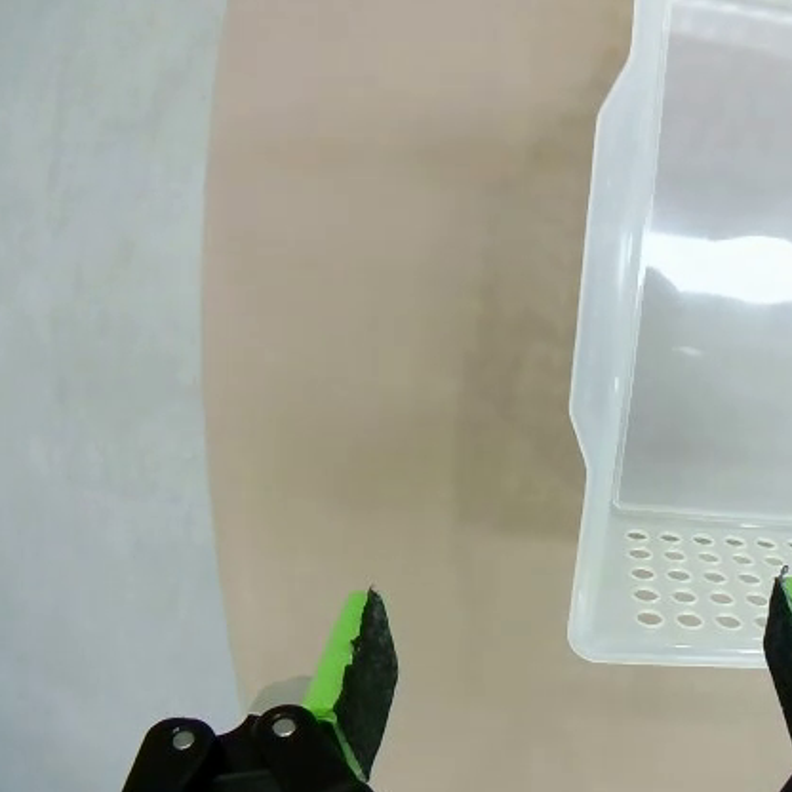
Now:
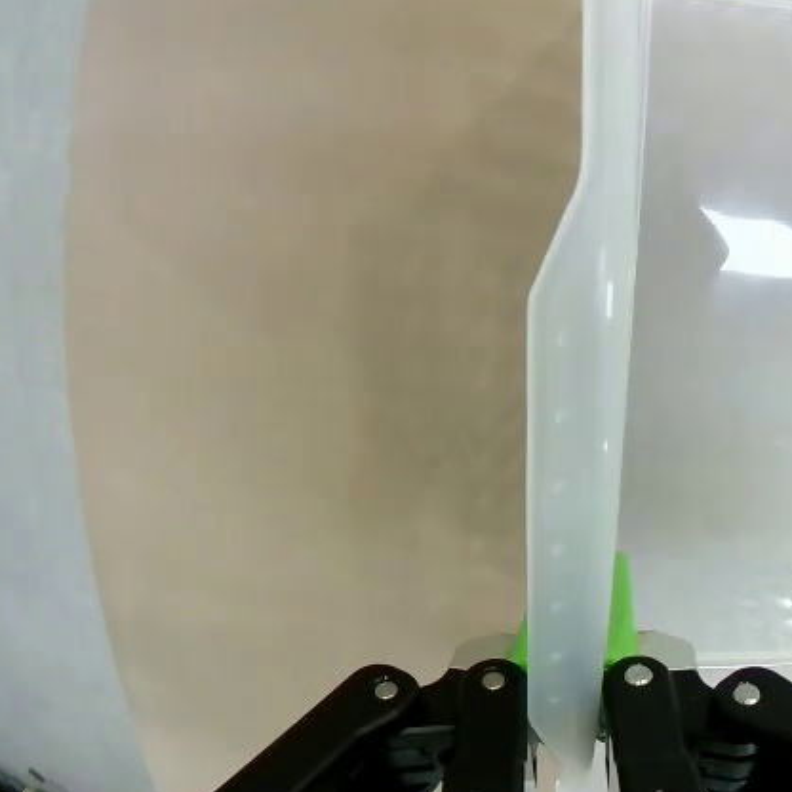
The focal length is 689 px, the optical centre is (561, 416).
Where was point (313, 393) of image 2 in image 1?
[411, 310]
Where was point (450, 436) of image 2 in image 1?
[517, 330]
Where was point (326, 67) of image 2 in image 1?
[408, 76]
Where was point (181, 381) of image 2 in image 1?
[304, 316]
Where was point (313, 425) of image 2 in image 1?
[411, 336]
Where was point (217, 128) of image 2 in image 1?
[332, 124]
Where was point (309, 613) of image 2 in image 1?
[408, 512]
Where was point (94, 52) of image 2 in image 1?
[228, 78]
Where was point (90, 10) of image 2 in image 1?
[222, 49]
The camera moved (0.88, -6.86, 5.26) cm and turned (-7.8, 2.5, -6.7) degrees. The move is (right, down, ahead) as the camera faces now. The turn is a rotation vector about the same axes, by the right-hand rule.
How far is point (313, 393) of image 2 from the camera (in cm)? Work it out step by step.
Same point in image 1: (411, 310)
Lens distortion: too large to triangulate
Depth by eye ≈ 17.1 cm
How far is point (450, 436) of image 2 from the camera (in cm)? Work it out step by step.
Same point in image 1: (517, 330)
Lens distortion: small
Without the rotation = (517, 330) rotated by (7.8, -2.5, 6.7) degrees = (501, 226)
Disparity in y = 226 − 436 = -210 px
Pixels from centre = 226 − 416 = -190 px
Depth = (focal length × move down − pixels from centre × move ahead) / disparity = (689 × (-6.86) − (-190) × 5.26) / (-210) = (-4726.54 − (-999.4)) / (-210) = -3727.14 / (-210) = 17.7 cm
